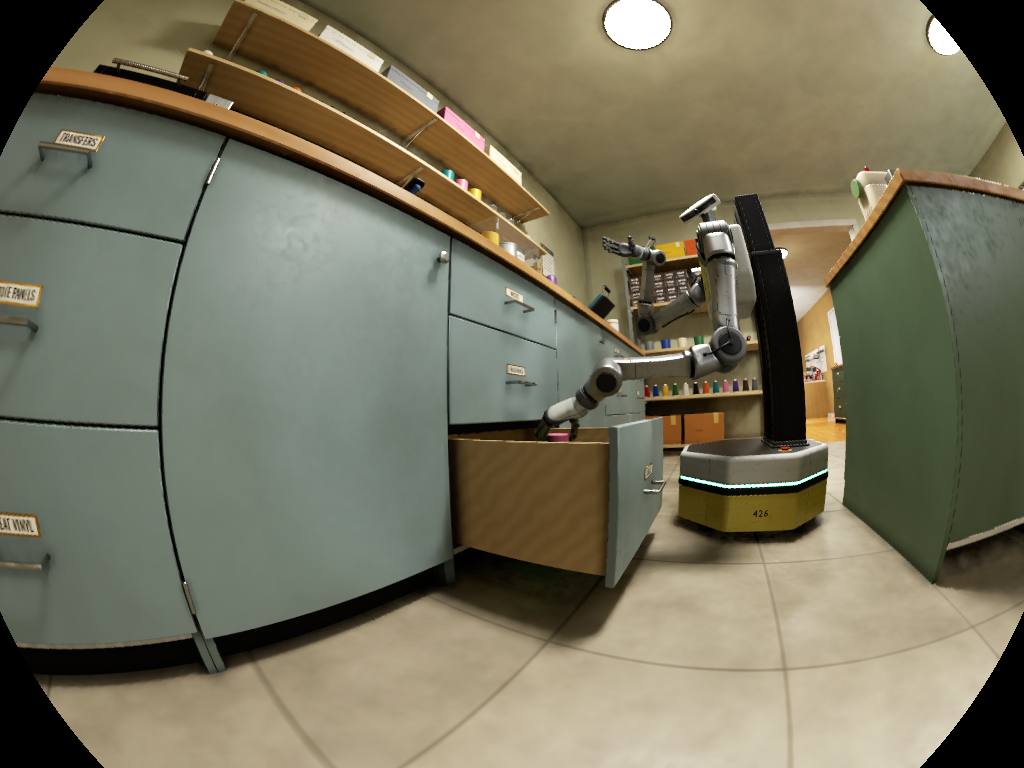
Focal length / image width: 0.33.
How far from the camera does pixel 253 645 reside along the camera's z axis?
0.319 m

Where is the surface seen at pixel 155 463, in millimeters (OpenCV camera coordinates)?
(-437, 97, 238)

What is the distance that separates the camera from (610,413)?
5.560ft

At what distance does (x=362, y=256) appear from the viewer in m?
0.537

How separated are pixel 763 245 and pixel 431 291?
1089mm

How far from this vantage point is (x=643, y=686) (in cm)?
31.5

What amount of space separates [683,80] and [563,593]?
8.852 feet

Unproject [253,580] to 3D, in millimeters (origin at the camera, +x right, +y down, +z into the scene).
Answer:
(-368, 280, 323)

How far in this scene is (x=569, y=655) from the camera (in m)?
0.417

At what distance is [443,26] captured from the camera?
41.88 inches

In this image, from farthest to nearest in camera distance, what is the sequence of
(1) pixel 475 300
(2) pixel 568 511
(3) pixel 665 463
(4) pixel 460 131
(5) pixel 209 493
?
(3) pixel 665 463 → (4) pixel 460 131 → (1) pixel 475 300 → (2) pixel 568 511 → (5) pixel 209 493

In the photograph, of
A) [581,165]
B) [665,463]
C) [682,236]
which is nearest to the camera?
[665,463]

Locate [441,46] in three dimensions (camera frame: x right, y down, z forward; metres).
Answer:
(-0.403, -1.931, 1.209)

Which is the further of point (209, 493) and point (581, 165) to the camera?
point (581, 165)

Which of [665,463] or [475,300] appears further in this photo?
[665,463]

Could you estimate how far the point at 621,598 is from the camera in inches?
23.04

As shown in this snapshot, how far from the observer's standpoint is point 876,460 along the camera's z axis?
0.551 metres

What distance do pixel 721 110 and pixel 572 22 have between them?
124.8cm

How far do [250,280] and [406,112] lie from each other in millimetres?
1410

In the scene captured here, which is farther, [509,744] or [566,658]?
[566,658]

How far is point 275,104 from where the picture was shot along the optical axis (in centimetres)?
69.5

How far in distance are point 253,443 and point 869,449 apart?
58.21 inches

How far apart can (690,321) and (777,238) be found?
6.963 ft
